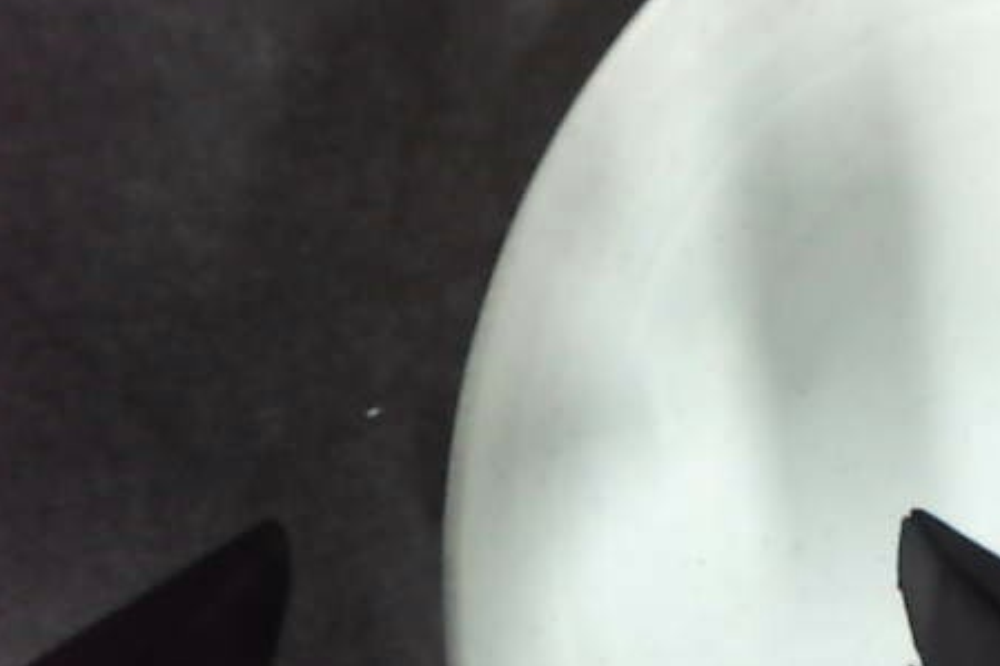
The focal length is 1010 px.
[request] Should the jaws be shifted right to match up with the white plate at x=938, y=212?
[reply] yes
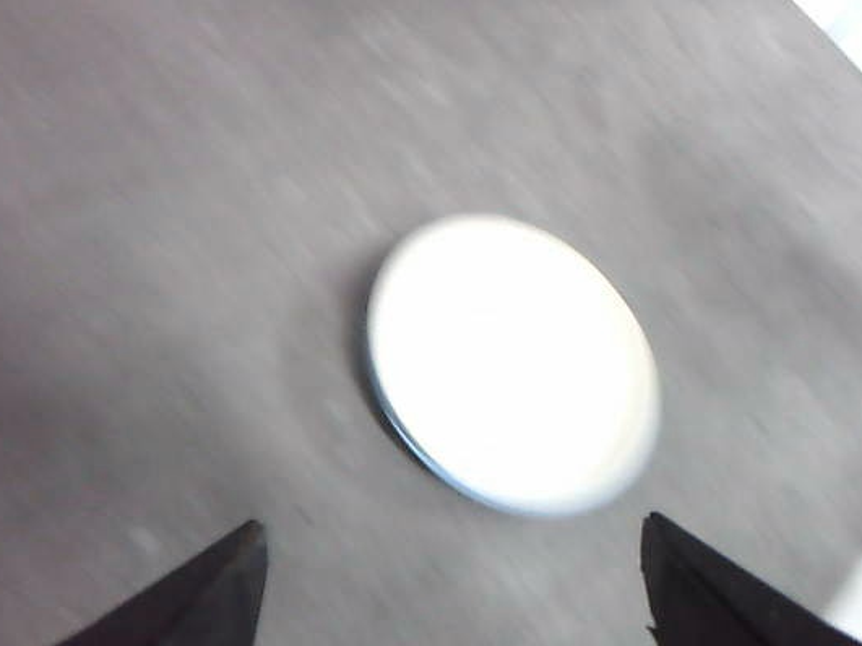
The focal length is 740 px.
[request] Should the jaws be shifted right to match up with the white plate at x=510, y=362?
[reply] yes
